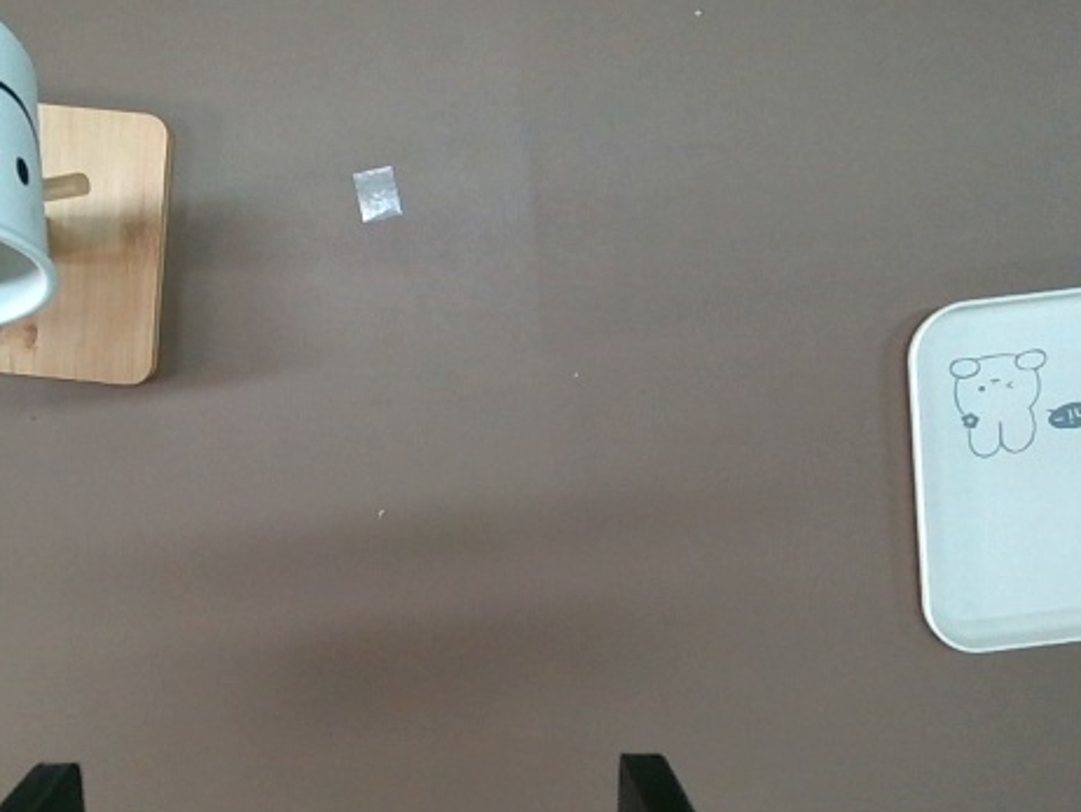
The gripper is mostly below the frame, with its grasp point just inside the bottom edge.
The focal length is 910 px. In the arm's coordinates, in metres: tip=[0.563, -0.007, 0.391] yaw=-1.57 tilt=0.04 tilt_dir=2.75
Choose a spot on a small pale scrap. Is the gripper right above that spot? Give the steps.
Small pale scrap: at (380, 197)
Going straight down, the gripper lands at: (407, 459)
Error right in the picture ~ -0.013 m
Error up in the picture ~ 0.158 m
Picture right, in the arm's axes = (cos(yaw), sin(yaw)) = (cos(-1.57), sin(-1.57)) = (0.001, -1.000)
Picture up, in the arm's axes = (-sin(yaw), cos(yaw)) = (1.000, 0.001)
Move = error right * picture right + error up * picture up = -0.013 * (0.001, -1.000) + 0.158 * (1.000, 0.001) = (0.158, 0.013) m
New position = tip + move = (0.563, -0.007) + (0.158, 0.013) = (0.721, 0.006) m
Length of the move = sqrt(0.158**2 + 0.013**2) = 0.159 m
Lined up (within 0.02 m)? 0.159 >= 0.02, so no
